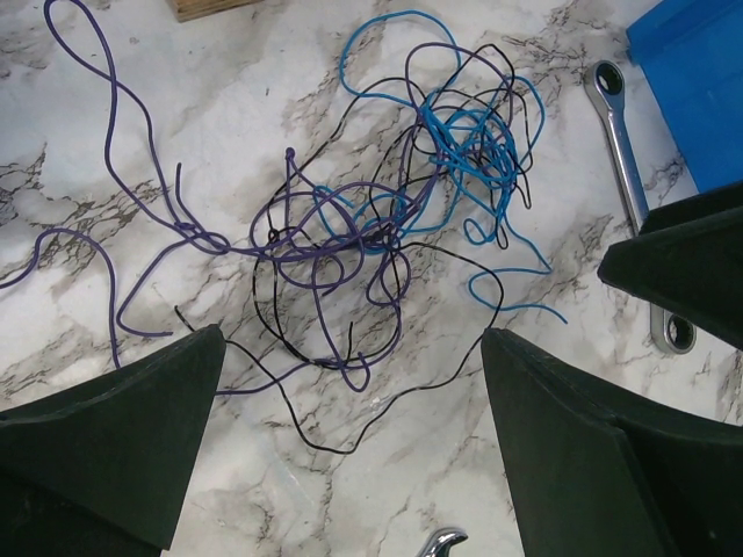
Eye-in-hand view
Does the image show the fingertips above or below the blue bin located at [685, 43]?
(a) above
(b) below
(b)
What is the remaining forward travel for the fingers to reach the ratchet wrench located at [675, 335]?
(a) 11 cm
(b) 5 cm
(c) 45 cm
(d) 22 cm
(a)
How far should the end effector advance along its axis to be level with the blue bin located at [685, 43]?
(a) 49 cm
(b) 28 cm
(b)
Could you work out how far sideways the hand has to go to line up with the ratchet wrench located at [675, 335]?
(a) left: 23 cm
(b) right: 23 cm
(b)
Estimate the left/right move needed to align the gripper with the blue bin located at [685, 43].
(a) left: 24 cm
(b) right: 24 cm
(b)
